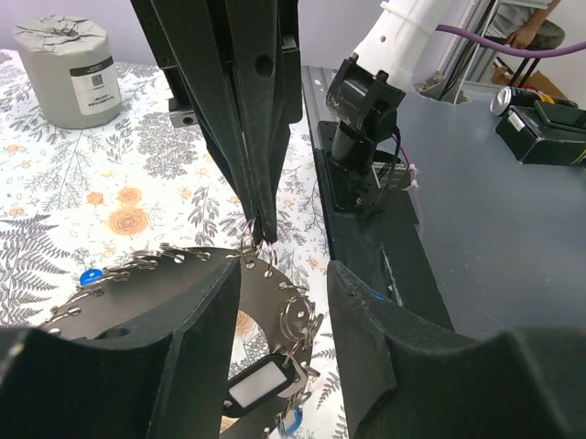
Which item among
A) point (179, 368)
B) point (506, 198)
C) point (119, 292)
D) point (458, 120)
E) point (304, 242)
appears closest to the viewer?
point (179, 368)

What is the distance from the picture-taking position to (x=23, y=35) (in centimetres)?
43.2

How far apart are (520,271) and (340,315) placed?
0.452 meters

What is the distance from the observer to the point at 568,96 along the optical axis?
2.257m

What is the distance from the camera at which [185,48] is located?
0.484ft

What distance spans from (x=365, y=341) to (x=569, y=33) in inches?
119.87

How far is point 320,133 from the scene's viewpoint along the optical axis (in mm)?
575

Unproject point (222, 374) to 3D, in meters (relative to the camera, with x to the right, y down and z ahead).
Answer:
(-0.019, 0.046, 0.108)

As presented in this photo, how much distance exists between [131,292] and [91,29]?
47.3 centimetres

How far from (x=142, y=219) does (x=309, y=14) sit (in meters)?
0.489

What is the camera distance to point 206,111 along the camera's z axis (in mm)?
159

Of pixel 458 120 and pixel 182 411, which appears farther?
pixel 458 120

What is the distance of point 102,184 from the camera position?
0.444 metres

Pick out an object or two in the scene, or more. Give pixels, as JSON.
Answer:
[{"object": "black tag", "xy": [261, 385]}, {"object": "keyring", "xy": [266, 306]}]

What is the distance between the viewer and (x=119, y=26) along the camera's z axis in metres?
0.627

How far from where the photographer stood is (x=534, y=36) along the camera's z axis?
57.05 inches

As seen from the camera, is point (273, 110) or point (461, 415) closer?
point (461, 415)

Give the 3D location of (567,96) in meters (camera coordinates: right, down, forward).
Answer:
(1.795, -0.806, 2.263)
